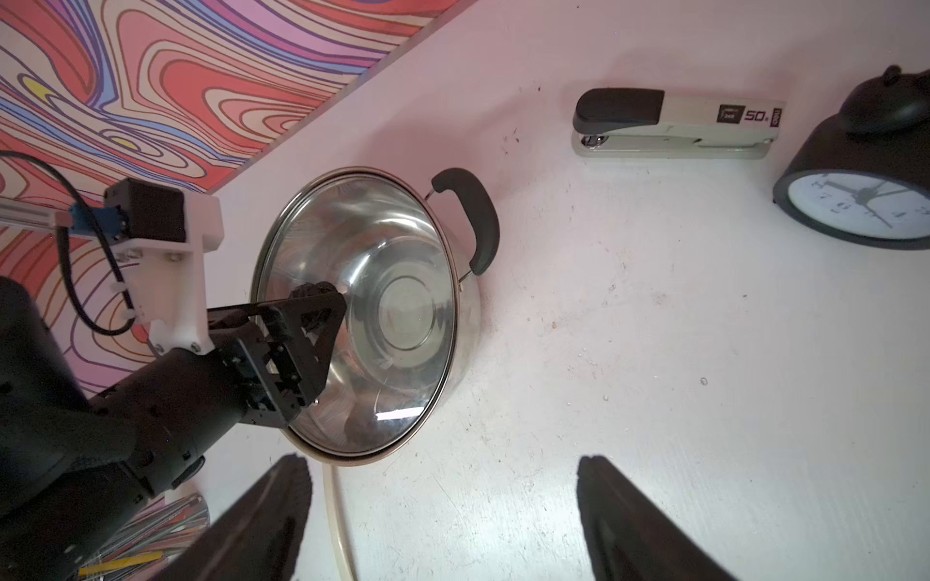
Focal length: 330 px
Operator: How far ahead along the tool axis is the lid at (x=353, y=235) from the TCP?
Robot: 0.326 meters from the fingertips.
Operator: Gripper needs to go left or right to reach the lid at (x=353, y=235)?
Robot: Left, as far as I can tell.
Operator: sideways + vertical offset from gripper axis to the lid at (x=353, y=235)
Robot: Move the gripper 0.122 meters left and 0.036 meters down.
